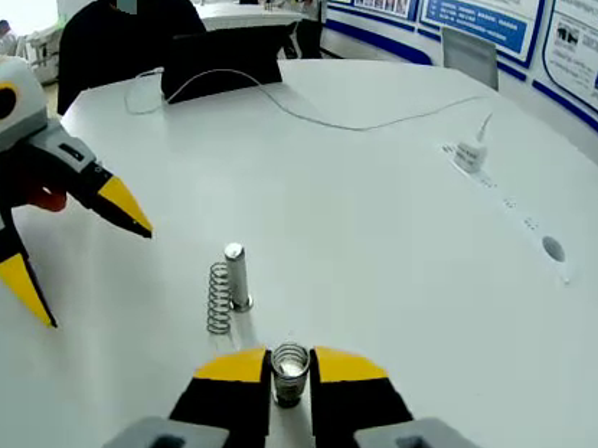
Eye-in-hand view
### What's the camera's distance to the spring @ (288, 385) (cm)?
12.3 cm

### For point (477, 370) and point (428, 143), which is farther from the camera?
point (428, 143)

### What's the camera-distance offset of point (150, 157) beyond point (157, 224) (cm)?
7.6 cm

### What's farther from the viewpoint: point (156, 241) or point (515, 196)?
point (515, 196)

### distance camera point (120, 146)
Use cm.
34.9 cm

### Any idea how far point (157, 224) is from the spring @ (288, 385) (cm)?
19.5 cm

